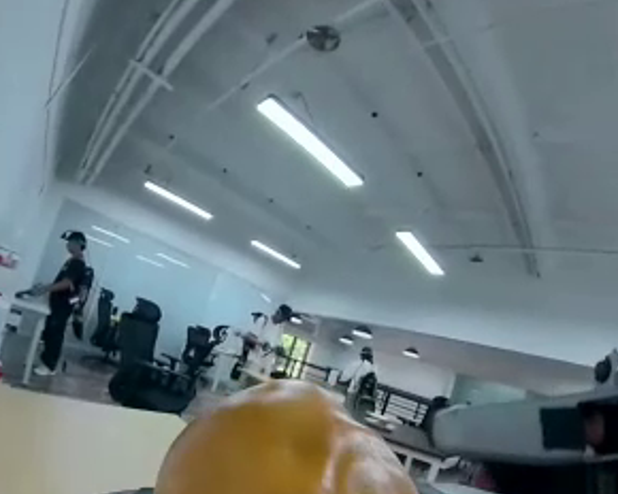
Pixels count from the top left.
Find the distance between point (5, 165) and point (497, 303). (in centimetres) 553
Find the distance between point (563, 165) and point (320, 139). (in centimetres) 214
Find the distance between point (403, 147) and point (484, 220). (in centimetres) 150
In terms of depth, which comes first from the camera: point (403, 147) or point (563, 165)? point (563, 165)
